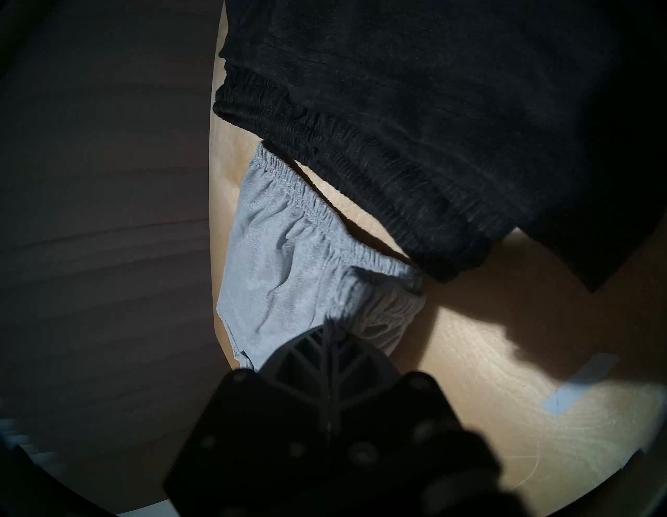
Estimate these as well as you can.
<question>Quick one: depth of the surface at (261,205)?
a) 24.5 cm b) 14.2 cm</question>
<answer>a)</answer>
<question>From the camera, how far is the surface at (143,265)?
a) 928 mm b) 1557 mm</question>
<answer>a)</answer>
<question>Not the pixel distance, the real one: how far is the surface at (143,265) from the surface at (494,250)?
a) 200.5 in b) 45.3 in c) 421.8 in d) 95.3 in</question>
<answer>b)</answer>
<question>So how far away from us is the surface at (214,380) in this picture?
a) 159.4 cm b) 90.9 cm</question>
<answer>a)</answer>
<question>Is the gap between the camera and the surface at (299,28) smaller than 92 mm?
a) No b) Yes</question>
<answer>a)</answer>
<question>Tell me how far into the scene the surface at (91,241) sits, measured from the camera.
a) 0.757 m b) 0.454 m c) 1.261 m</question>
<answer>a)</answer>
